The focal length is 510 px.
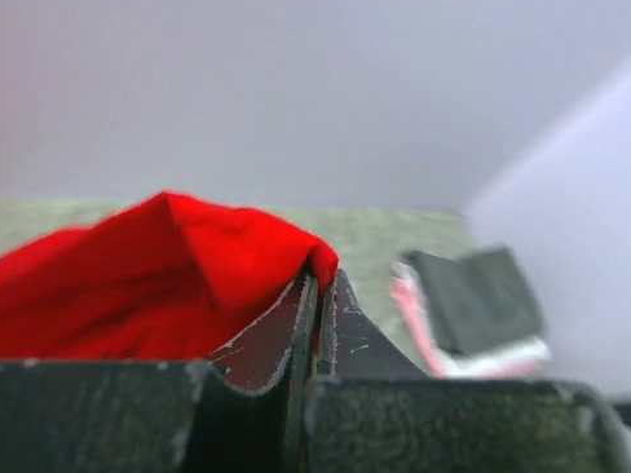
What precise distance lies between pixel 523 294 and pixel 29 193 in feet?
2.622

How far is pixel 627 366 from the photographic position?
0.836 m

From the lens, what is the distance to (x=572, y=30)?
694 mm

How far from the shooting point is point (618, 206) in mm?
838

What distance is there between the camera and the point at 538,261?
0.963 m

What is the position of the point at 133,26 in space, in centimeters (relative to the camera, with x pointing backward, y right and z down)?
(-48.6, -17.4, -20.2)

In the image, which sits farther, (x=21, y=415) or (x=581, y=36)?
(x=581, y=36)

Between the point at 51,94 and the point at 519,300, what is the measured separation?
78.6cm

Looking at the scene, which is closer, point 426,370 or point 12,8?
point 12,8

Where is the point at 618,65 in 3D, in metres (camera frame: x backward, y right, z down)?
(-0.810, 0.513, -0.290)

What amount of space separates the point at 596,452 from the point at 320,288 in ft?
0.316

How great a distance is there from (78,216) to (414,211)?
0.620 m

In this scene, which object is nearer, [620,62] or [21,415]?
[21,415]

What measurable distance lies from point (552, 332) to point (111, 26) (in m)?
0.880

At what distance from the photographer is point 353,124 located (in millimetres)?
721

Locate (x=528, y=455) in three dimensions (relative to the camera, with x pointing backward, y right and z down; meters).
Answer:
(-0.030, 0.013, 0.013)

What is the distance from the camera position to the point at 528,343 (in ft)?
2.903

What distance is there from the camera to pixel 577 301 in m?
0.901

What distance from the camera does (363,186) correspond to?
87.9cm

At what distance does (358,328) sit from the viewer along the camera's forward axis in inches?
3.81

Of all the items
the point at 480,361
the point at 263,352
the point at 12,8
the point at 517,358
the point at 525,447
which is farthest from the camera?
the point at 517,358

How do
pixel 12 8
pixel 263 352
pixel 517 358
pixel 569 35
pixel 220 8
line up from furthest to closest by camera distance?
pixel 517 358 > pixel 569 35 > pixel 220 8 > pixel 12 8 > pixel 263 352

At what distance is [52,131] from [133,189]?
0.468 ft
